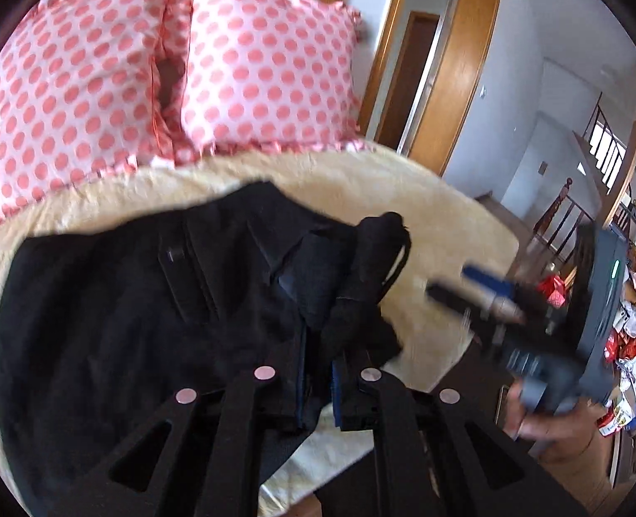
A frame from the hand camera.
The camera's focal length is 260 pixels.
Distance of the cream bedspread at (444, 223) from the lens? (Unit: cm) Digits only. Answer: 39.6
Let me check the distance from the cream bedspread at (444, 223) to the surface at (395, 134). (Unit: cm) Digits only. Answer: 296.8
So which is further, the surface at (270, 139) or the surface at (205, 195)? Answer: surface at (270, 139)
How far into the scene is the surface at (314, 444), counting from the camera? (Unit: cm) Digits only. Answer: 12.5
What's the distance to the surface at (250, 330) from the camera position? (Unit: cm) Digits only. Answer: 16.0
